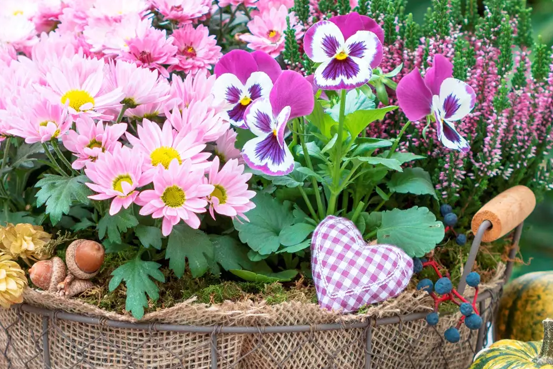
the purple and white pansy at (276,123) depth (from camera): 86 cm
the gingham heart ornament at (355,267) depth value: 87 cm
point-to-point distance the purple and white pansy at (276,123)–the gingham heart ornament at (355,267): 10 cm
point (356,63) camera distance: 87 cm
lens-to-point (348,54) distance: 87 cm
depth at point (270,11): 97 cm
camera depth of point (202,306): 88 cm
